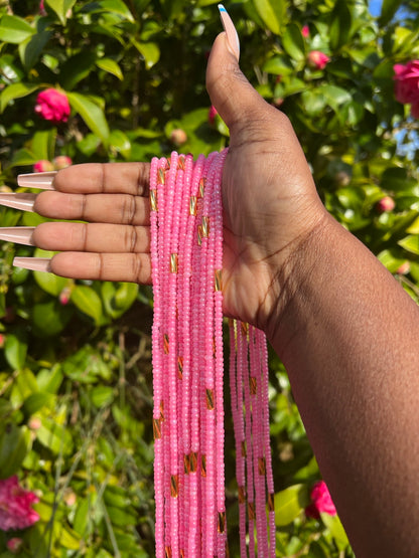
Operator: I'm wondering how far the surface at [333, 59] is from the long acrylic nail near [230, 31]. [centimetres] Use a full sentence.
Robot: The distance separating the long acrylic nail near [230, 31] and the surface at [333, 59] is roughly 14.6 centimetres.
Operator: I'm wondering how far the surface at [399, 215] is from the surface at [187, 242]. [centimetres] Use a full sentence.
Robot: The distance separating the surface at [187, 242] and the surface at [399, 215] is roughly 21.8 centimetres.
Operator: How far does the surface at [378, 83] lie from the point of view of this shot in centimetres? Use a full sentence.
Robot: The camera's distance to the surface at [378, 83] comes out to 54.6 centimetres.
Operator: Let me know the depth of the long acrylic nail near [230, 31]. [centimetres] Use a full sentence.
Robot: The estimated depth of the long acrylic nail near [230, 31] from the camera is 44.5 centimetres.
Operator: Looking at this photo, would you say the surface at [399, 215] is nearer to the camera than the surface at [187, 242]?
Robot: no
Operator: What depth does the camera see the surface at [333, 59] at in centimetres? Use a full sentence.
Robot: Relative to the camera, the surface at [333, 59] sits at a depth of 56.4 centimetres.
